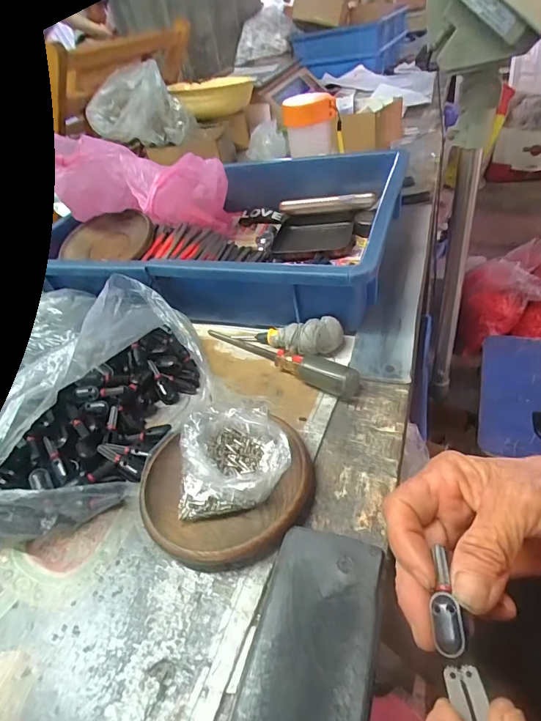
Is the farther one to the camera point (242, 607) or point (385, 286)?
point (385, 286)

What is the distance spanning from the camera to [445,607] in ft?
0.59

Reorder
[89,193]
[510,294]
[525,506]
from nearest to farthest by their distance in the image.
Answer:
[525,506] → [89,193] → [510,294]

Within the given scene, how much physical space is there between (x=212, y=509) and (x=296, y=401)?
0.379 feet

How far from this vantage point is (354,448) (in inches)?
12.22

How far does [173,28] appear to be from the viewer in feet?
3.62

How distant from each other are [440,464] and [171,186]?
395 mm

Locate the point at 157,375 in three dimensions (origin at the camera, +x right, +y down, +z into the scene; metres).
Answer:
(-0.100, 0.013, 0.379)

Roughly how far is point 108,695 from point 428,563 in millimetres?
177

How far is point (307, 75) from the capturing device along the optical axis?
113.0 centimetres

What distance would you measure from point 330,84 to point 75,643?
1416 millimetres

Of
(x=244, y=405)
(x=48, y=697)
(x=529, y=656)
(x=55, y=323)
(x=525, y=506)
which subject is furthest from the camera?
(x=55, y=323)

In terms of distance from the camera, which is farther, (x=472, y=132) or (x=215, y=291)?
(x=472, y=132)

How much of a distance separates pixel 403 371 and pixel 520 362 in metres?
0.84

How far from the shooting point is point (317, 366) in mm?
352

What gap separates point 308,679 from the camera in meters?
0.20

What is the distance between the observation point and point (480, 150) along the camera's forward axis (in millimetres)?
695

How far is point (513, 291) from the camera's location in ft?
3.72

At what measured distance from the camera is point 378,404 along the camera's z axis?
1.111ft

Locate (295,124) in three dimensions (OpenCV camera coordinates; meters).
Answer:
(0.035, -0.336, 0.608)

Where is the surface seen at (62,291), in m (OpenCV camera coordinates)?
(-0.220, -0.073, 0.452)

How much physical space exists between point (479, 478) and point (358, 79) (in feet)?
4.38

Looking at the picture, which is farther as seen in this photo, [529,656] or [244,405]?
[244,405]
